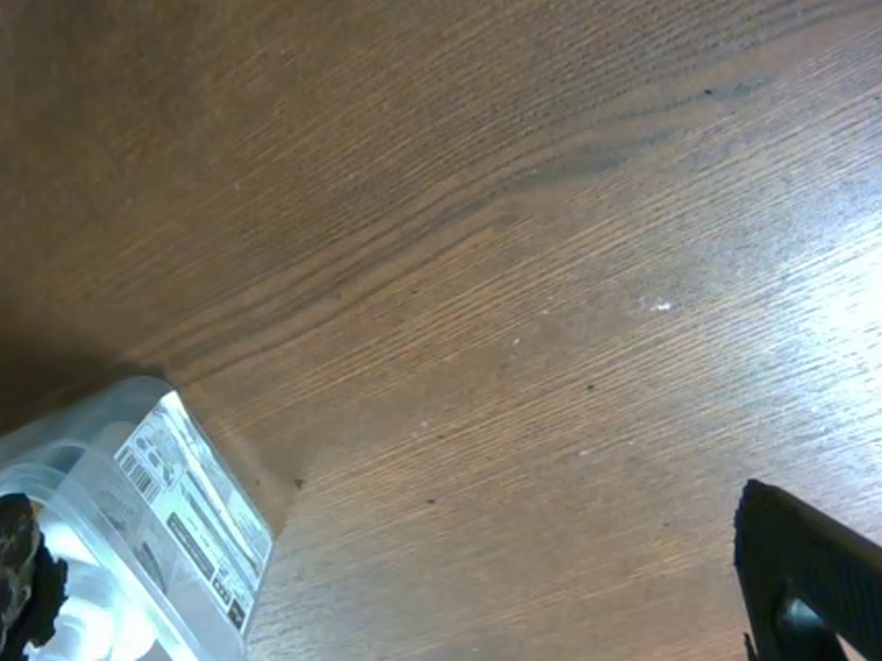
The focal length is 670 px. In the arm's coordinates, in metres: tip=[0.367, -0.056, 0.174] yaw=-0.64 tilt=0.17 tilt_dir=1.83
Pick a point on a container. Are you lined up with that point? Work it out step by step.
Container: at (149, 519)
Spot straight below the gripper: (426, 230)
Offset right in the image: about -0.096 m
Offset up in the image: about -0.097 m
Image right, in the arm's axes = (cos(yaw), sin(yaw)) = (cos(-0.64), sin(-0.64)) = (0.802, -0.597)
Image up, in the arm's axes = (-sin(yaw), cos(yaw)) = (0.597, 0.802)
Move = offset right * image right + offset up * image up = -0.096 * (0.802, -0.597) + (-0.097) * (0.597, 0.802) = (-0.135, -0.020) m
Target = tip + move = (0.367, -0.056) + (-0.135, -0.020) = (0.232, -0.076) m
Distance to move = sqrt((-0.135)^2 + (-0.020)^2) = 0.136 m
Lined up (within 0.02 m)? 0.136 >= 0.02, so no
